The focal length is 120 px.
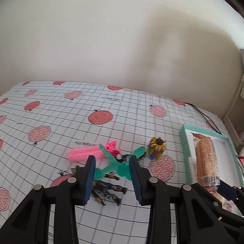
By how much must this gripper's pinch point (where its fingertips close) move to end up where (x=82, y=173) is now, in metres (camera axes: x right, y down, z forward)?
(-0.020, -0.001, -0.044)

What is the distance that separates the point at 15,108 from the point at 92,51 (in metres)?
0.429

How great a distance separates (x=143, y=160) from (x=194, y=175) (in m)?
0.116

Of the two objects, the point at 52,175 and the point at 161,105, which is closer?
the point at 52,175

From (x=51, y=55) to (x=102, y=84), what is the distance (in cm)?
35.3

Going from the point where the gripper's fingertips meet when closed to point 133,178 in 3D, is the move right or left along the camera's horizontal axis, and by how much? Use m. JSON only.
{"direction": "right", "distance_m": 0.023}

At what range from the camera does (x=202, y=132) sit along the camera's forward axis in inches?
12.05

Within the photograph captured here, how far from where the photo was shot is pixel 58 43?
0.432 meters

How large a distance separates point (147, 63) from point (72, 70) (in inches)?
14.88

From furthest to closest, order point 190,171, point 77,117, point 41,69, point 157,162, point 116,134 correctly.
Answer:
point 41,69 → point 77,117 → point 116,134 → point 157,162 → point 190,171

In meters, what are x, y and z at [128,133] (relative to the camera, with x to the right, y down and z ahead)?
(0.017, 0.029, 0.296)

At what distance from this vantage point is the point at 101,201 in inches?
6.41

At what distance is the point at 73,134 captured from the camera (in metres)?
0.272

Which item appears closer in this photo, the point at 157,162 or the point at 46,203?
the point at 46,203

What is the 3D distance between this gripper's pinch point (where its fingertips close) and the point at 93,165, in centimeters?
2.9

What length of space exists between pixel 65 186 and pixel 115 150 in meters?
0.162

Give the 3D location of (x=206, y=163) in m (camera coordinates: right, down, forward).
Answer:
(0.117, 0.054, 0.119)

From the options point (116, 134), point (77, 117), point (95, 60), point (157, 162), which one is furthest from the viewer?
point (95, 60)

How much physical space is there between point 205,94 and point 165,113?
306 millimetres

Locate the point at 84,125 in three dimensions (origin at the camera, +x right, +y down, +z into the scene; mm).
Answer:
(-101, 9, 299)

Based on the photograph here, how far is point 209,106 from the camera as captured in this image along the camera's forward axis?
497 millimetres

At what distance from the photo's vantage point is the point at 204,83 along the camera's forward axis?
1.443ft

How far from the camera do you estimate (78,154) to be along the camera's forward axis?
0.678ft

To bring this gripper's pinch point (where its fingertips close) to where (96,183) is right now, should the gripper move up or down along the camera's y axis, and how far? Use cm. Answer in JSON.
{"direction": "down", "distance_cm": 5.7}

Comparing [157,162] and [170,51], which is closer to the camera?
[157,162]

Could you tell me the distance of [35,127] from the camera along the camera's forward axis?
0.887ft

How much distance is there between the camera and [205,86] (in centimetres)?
44.6
